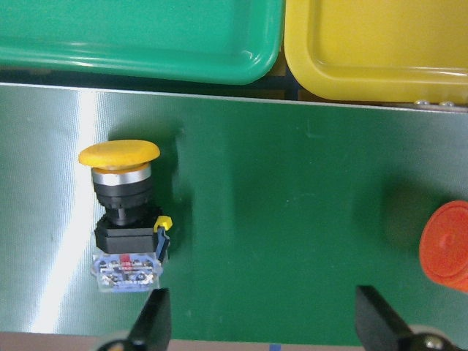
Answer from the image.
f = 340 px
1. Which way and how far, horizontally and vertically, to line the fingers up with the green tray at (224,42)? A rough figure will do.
left by 1 inch, then up by 6 inches
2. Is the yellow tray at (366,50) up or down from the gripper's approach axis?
up
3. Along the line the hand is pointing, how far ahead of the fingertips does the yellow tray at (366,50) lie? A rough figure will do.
around 4 inches
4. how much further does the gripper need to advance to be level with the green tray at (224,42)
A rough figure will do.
around 4 inches
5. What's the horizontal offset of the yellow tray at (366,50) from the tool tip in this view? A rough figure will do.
right by 3 inches
